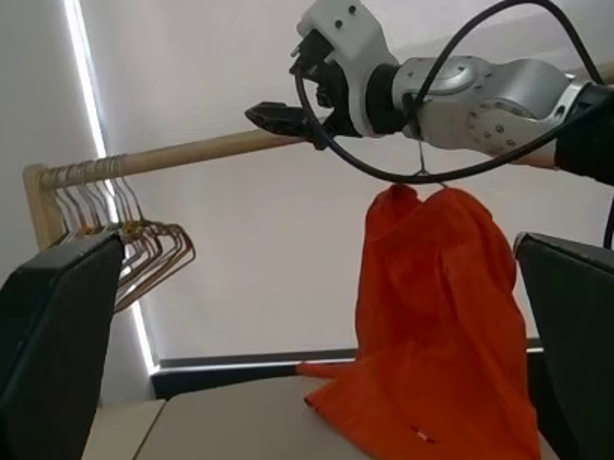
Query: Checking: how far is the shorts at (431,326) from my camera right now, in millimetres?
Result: 656
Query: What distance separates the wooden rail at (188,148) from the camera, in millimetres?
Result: 795
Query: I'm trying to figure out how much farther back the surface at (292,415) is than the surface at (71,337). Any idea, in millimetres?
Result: 579
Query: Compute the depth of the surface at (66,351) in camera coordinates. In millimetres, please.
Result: 75
